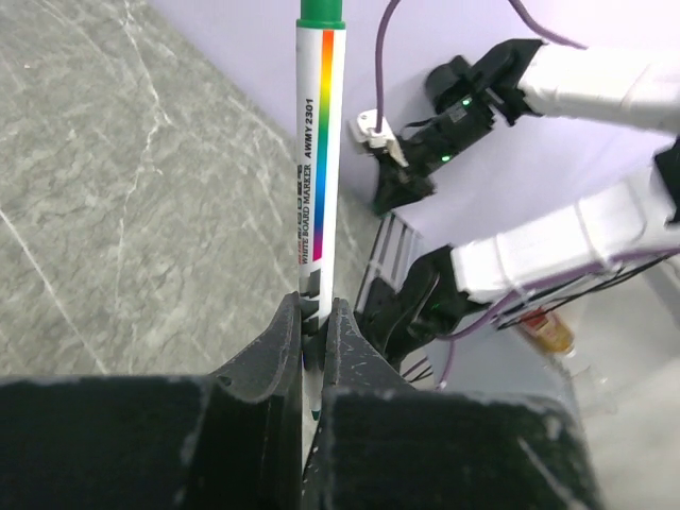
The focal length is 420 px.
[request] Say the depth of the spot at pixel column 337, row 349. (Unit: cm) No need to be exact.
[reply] It's 9 centimetres away.
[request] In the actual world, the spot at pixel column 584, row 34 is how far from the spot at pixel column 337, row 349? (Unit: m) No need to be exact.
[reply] Estimated: 0.62 metres.
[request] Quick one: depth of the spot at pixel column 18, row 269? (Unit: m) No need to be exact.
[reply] Roughly 0.30 metres.
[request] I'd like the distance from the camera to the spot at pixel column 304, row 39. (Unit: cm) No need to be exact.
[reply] About 9 centimetres.
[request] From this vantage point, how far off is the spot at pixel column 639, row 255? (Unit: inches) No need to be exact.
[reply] Estimated at 14 inches.
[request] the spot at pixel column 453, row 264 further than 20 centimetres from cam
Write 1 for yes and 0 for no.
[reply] 1
